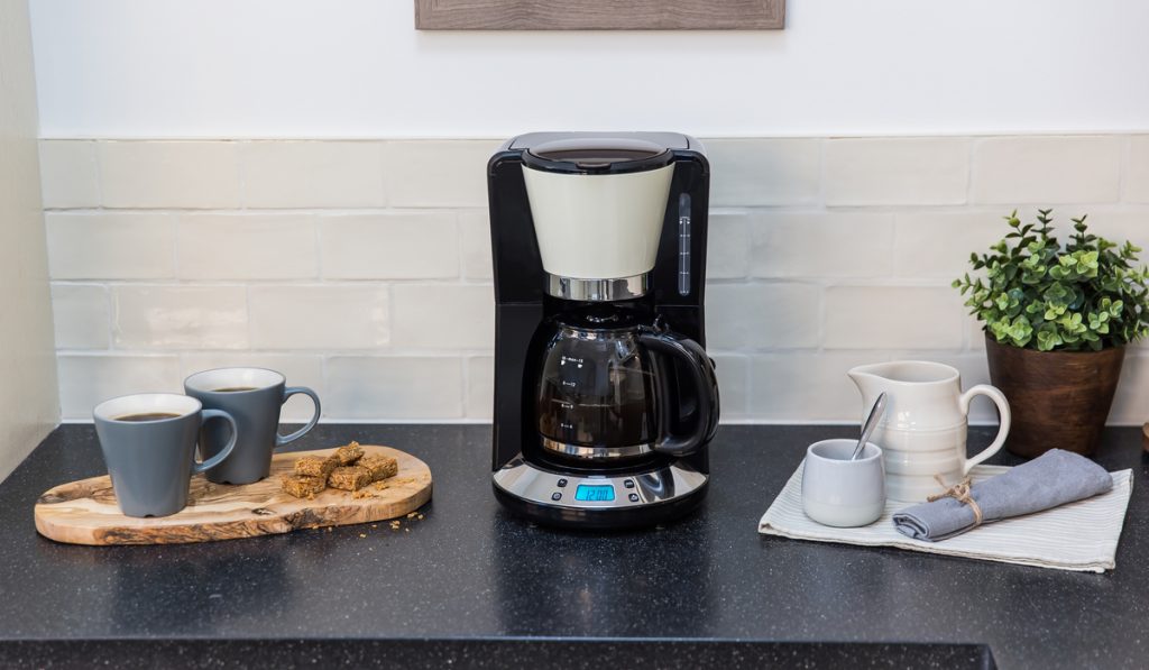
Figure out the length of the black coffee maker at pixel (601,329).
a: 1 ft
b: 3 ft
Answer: a
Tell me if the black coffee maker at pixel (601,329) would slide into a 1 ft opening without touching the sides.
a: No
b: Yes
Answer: b
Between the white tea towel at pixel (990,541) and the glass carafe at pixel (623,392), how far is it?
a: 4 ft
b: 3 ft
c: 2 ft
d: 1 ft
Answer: d
